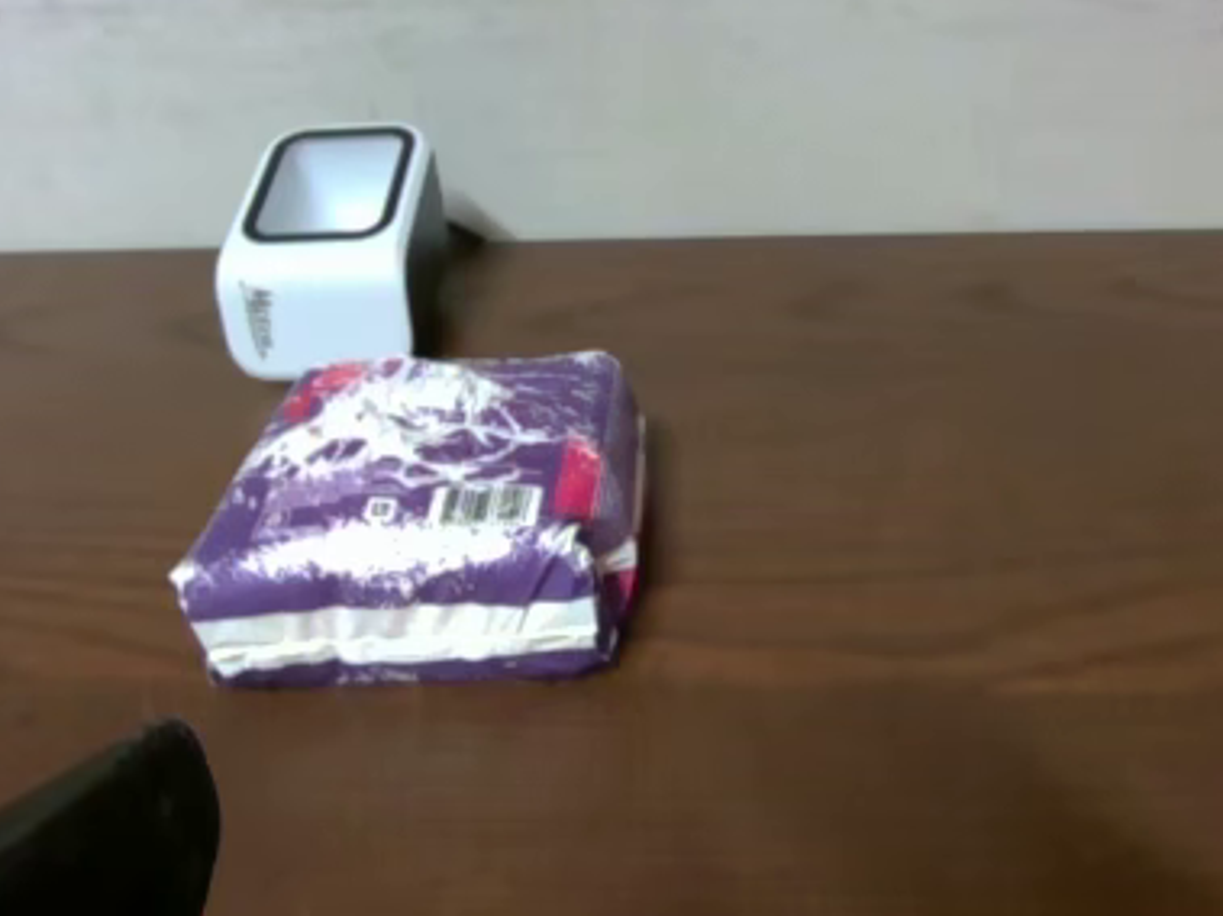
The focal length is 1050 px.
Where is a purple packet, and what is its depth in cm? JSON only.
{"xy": [411, 556], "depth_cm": 30.0}
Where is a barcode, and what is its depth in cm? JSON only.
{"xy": [469, 507], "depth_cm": 30.9}
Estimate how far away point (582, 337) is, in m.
0.518
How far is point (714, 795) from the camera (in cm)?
28.9
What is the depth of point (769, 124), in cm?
58.1
